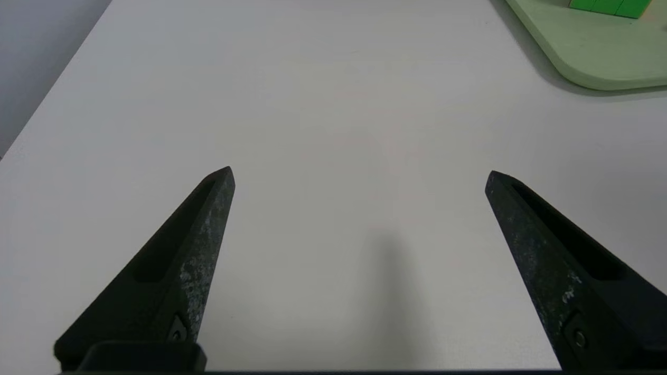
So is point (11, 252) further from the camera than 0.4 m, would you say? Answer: No.
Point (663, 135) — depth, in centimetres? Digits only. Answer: 20.9
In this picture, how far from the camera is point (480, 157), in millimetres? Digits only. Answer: 212
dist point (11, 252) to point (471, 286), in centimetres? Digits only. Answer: 26.6
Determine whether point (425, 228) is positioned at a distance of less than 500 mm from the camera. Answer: Yes.
